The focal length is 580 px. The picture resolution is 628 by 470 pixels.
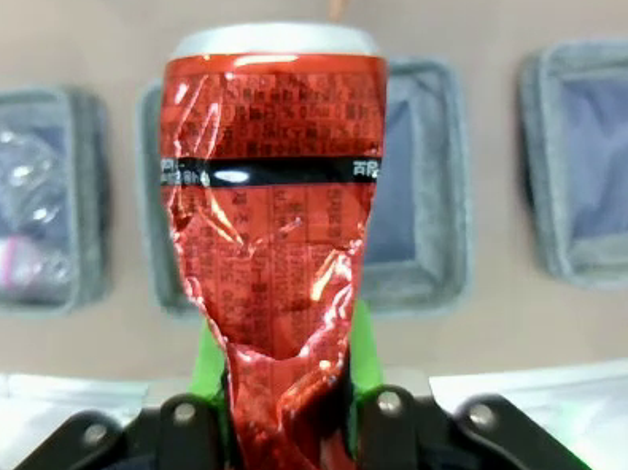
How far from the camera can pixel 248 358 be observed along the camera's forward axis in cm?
11.4

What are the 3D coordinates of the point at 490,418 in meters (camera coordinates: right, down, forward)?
(0.033, 0.034, 0.101)

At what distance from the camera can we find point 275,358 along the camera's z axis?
0.113 meters

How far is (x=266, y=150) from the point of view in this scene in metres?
0.106

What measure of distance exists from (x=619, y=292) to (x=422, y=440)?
546 millimetres

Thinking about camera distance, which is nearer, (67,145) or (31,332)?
(67,145)

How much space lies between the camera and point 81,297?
51.7 cm

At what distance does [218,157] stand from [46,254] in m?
0.517

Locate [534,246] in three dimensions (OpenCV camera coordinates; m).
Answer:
(0.222, 0.014, 0.558)

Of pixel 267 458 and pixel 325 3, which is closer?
pixel 267 458

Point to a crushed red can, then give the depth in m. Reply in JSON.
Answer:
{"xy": [272, 229], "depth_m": 0.110}

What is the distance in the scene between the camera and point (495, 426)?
0.098 metres

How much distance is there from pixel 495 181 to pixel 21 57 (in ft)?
1.723

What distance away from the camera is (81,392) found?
0.765m

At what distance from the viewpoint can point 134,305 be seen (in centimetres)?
59.4

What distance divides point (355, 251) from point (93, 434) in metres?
0.061

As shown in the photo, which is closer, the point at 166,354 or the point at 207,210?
the point at 207,210

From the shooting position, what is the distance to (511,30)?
0.536 meters
